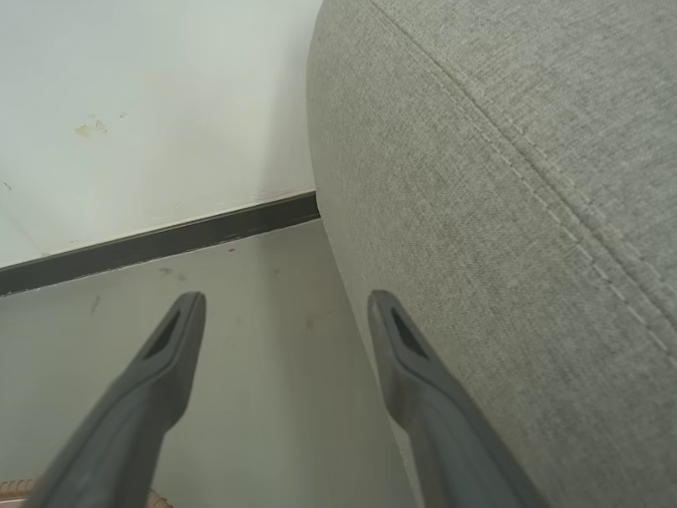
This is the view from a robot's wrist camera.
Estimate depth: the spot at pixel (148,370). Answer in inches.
3.1 inches
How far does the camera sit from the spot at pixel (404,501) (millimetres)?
358 millimetres
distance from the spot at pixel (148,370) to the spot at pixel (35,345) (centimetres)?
57.5 centimetres
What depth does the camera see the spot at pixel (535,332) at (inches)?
4.6 inches
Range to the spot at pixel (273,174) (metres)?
0.528 metres
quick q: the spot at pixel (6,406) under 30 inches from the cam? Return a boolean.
true
